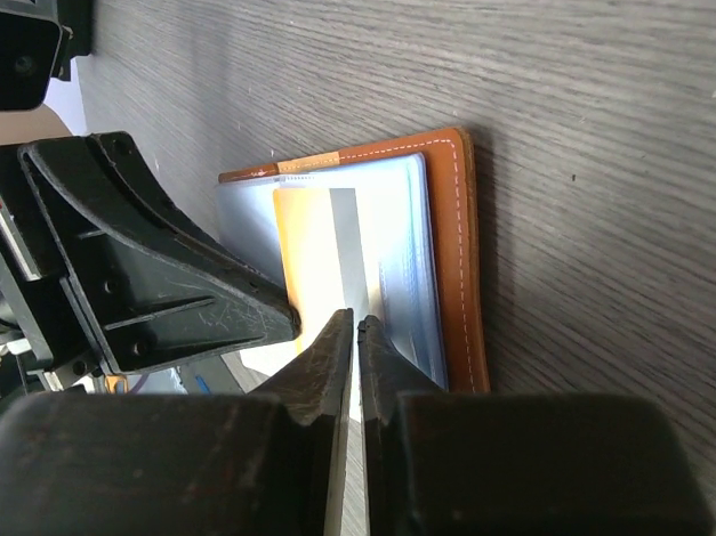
Is it more than 2.3 inches from the camera to the point at (527, 299)? Yes
Which is farther away in this picture, the point at (696, 122) or the point at (429, 370)? The point at (429, 370)
what is distance of the point at (290, 140) to the camera
In inches, please. About 7.2 inches
